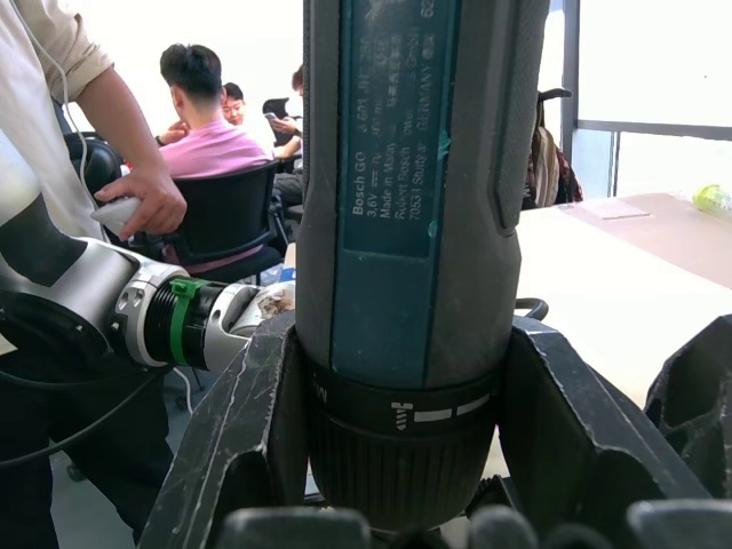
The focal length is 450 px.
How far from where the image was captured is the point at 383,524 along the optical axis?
0.084 metres

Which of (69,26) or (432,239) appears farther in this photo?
(69,26)

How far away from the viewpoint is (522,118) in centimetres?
6.2

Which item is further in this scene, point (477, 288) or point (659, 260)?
point (659, 260)

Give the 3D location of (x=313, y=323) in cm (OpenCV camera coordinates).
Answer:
(-0.9, 0.9, 7.3)

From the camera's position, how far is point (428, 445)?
7.5 centimetres

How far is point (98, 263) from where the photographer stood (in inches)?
10.05

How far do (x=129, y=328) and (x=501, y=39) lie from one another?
0.256m

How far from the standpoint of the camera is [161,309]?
0.257 metres

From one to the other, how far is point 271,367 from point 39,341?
0.235 meters

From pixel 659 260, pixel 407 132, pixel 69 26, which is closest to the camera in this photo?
pixel 407 132

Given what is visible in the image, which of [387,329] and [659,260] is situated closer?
[387,329]

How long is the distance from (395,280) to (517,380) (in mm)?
29

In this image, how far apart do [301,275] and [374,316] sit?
15mm

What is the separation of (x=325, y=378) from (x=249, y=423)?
1.7cm

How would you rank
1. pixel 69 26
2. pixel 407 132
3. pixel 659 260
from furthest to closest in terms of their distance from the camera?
pixel 69 26
pixel 659 260
pixel 407 132

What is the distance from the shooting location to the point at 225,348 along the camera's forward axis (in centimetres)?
24.7

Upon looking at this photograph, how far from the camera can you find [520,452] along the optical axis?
0.076 metres

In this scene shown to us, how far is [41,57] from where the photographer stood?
0.622 metres

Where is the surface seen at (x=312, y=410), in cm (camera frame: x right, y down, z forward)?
(-1.0, 2.5, 8.0)

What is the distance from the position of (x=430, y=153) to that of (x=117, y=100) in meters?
0.759

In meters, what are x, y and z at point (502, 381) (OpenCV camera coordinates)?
(0.024, 0.020, 0.080)

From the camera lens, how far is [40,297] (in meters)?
0.229
